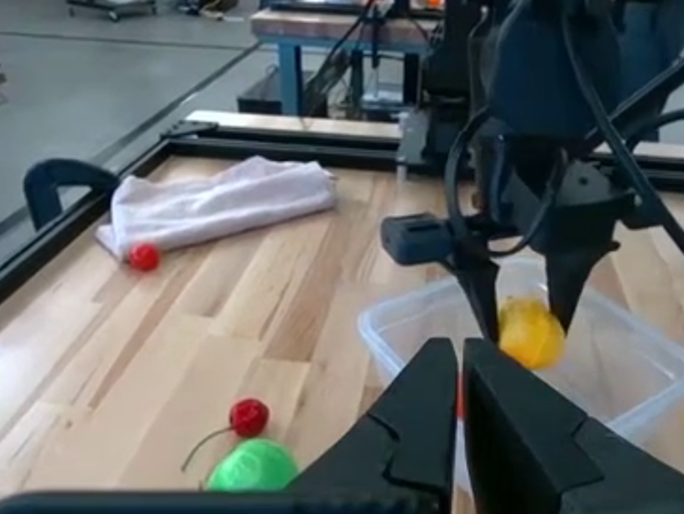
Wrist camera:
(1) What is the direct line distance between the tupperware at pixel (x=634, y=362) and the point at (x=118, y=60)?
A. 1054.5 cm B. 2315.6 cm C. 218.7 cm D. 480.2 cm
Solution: D
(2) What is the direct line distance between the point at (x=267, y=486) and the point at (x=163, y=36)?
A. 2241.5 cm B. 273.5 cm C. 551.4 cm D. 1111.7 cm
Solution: C
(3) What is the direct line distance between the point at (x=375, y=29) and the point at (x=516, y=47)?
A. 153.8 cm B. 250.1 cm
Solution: A
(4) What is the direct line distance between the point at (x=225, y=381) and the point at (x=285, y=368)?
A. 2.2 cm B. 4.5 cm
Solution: B
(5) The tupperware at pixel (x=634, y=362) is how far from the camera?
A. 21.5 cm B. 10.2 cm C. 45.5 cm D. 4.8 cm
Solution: C
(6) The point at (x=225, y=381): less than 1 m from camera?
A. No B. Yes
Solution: B
